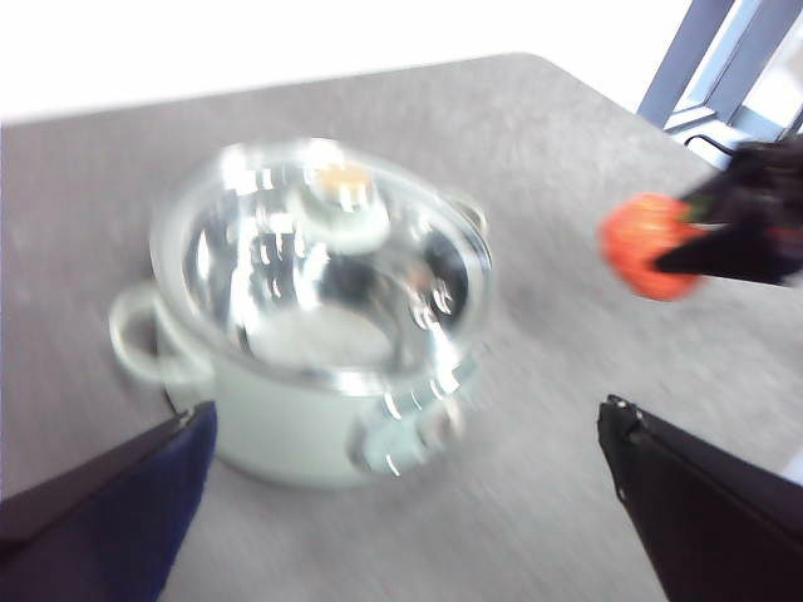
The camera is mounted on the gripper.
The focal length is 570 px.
> Swinging the camera to the right, is the pumpkin lost from view later or earlier than the middle of the current shot?
later
> As the wrist camera sees it, which direction, left or right, brings the gripper toward contact with the pumpkin?
right
